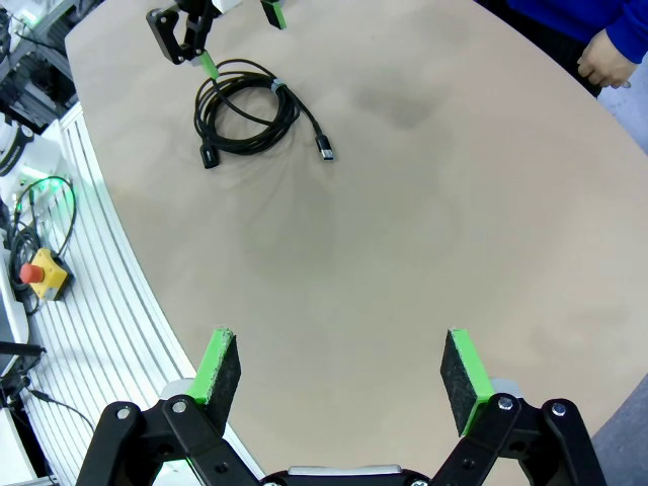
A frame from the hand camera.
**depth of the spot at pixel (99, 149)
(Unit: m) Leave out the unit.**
0.491

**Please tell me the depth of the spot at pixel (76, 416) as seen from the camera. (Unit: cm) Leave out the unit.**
55.0

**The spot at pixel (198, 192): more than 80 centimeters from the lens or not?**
No

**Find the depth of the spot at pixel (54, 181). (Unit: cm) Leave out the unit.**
68.0

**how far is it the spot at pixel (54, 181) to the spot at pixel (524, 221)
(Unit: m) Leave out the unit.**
0.910

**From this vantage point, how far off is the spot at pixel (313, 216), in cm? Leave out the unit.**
39.4

